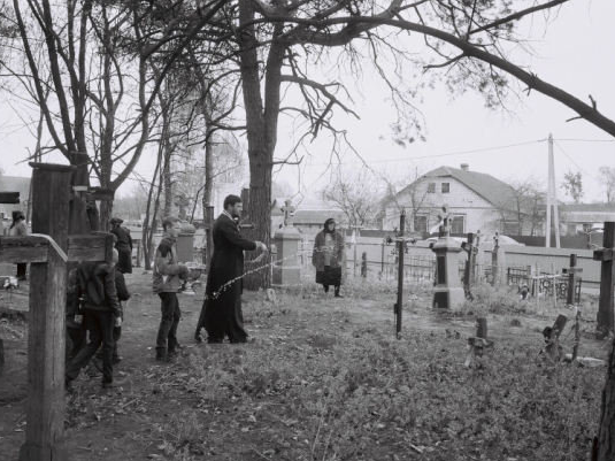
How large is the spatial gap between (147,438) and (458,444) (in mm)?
2373

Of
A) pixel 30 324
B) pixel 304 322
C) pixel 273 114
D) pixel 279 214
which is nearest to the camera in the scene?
pixel 30 324

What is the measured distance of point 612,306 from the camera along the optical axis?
959 cm

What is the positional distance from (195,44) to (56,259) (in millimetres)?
3994

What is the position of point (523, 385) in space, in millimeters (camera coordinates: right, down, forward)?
(2053, 1475, 5626)

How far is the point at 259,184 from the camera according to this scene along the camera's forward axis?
513 inches

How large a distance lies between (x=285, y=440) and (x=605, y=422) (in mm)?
2325

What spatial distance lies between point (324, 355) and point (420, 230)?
123 ft

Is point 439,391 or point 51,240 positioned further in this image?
point 439,391

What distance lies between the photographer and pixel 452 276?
37.3 ft

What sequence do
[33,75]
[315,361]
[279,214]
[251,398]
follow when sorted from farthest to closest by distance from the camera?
1. [279,214]
2. [33,75]
3. [315,361]
4. [251,398]

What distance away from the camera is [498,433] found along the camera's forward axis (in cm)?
452

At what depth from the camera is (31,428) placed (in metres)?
3.55

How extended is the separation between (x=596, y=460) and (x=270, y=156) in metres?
10.7

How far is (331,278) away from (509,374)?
278 inches

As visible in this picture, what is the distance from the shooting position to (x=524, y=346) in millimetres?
7681

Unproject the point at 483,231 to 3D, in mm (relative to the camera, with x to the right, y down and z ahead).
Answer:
(13869, 92, 46739)

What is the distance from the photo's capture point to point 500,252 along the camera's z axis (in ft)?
59.8

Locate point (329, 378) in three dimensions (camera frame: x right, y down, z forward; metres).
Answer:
(0.21, 1.43, 5.70)

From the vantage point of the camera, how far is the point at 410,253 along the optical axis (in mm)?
28118

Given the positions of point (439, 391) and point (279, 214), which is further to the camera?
point (279, 214)

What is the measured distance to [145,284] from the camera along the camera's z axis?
557 inches

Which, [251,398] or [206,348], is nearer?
[251,398]
